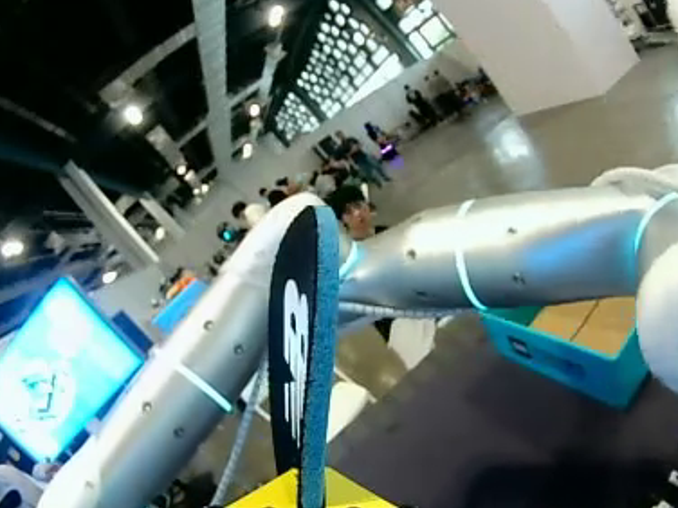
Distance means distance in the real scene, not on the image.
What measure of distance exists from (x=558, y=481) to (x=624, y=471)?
12.2 centimetres

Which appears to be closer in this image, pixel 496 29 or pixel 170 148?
pixel 496 29

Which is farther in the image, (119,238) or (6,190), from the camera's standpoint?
(119,238)

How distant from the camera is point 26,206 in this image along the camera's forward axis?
199.34 inches

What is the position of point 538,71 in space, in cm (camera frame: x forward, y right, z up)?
(477.4, 301.4, 295.0)

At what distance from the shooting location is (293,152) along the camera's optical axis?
787.4 cm

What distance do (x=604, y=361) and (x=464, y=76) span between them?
25.365 ft

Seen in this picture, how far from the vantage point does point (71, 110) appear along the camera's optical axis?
15.690 ft

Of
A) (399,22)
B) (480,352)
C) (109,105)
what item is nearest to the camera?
(480,352)

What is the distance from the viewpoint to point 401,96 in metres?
7.624

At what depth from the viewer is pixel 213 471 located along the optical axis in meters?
2.790

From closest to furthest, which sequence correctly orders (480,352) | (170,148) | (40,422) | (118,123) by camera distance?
(480,352) < (40,422) < (118,123) < (170,148)

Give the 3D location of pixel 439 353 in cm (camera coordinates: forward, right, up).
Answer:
(100.2, 28.1, -26.9)

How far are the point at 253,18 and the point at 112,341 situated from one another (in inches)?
254.05

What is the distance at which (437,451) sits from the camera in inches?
27.90

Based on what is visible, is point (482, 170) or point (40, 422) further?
point (482, 170)

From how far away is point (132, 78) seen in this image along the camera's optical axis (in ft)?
17.423

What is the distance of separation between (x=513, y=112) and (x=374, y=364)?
543.1 centimetres

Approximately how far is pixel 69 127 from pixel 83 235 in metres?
2.317

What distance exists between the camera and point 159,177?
736.9 cm

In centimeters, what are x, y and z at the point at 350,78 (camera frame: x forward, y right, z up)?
(747.5, 29.2, 376.6)

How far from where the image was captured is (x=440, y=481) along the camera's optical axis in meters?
0.632

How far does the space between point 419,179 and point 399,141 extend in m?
1.984
